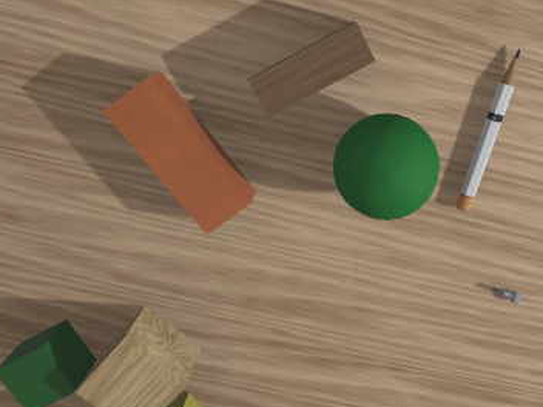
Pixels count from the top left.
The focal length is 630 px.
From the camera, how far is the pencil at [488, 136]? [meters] 0.323
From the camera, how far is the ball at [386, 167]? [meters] 0.288
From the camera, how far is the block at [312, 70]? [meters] 0.307
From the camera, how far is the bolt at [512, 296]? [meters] 0.351
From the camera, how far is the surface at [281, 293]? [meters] 0.369
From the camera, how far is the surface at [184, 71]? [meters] 0.338
